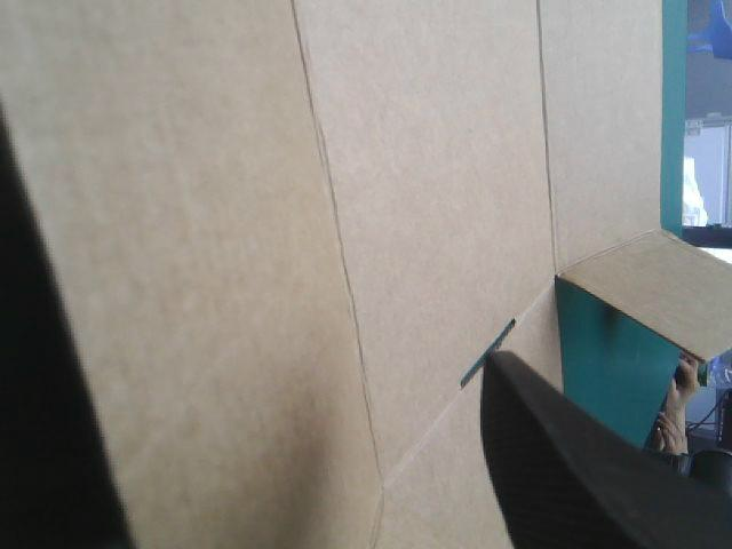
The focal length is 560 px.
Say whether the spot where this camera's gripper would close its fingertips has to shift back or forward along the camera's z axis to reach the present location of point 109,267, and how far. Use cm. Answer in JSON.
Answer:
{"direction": "back", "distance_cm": 2.8}

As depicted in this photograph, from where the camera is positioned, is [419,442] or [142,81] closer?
[142,81]

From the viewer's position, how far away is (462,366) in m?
0.204

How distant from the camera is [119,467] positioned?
0.255 ft

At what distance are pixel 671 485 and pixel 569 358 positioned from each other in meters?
0.247

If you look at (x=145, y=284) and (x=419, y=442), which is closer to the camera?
(x=145, y=284)

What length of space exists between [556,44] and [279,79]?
181mm

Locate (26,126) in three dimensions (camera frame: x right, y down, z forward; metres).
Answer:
(-0.047, -0.017, 0.081)

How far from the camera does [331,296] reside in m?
0.139

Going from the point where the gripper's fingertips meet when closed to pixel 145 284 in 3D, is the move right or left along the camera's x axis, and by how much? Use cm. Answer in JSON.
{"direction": "left", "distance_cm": 3.9}

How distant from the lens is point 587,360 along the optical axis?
33.3 centimetres

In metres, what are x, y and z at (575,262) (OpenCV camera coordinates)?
(0.113, 0.009, 0.300)

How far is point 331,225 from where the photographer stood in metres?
0.138

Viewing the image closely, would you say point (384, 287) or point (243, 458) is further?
point (384, 287)

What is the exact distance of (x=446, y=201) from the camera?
0.613 feet

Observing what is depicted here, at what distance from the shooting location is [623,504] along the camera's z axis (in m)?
0.065

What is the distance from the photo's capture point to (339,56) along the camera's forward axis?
13.7cm

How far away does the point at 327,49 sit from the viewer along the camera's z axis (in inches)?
5.28

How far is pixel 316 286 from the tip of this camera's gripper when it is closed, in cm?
2.9

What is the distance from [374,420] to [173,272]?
0.264ft

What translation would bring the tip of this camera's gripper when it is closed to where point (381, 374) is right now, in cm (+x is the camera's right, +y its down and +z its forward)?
(0.4, 0.5, 4.1)

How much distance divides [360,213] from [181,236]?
56 millimetres

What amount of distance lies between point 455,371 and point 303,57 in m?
0.121

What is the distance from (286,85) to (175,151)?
0.033 m

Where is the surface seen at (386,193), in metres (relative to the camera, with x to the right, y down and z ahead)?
(0.007, -0.015, 0.157)
